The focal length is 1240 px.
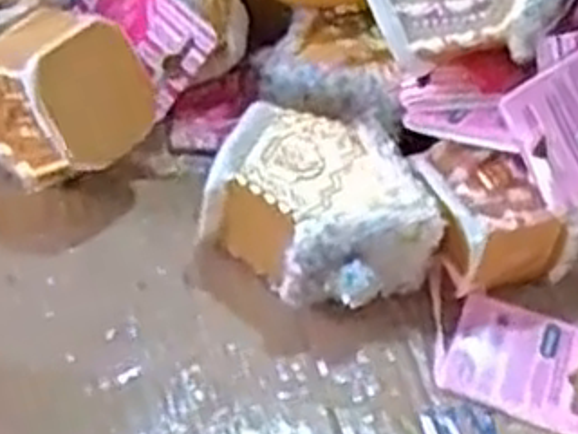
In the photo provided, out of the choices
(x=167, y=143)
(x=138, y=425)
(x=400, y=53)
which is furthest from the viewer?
(x=167, y=143)

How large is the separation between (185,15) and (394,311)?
14.1 cm

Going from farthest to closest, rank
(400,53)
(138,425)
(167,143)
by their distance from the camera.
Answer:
1. (167,143)
2. (400,53)
3. (138,425)

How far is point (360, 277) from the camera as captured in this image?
1.472 ft

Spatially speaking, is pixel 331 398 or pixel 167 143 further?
pixel 167 143

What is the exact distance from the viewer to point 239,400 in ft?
1.46

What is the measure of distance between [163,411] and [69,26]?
14.5cm

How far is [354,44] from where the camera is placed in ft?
1.67

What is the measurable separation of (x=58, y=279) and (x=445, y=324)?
148 millimetres

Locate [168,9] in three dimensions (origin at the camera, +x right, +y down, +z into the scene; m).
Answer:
(-0.047, -0.081, 0.486)

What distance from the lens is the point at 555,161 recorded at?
0.46m

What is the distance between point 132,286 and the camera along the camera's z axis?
0.47 metres

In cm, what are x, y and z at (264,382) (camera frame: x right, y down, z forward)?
(-0.9, 6.0, 45.2)

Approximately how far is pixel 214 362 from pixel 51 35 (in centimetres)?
13.4

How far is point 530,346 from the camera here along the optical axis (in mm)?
473

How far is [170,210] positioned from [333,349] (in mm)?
85

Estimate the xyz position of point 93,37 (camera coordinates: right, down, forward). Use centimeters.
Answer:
(-7.3, -6.7, 46.5)

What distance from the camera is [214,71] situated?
52.9 cm

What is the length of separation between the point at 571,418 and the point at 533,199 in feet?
0.27

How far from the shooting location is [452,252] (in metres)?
0.46

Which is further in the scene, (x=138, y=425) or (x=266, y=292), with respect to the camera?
(x=266, y=292)

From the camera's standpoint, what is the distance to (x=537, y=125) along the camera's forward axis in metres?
0.46
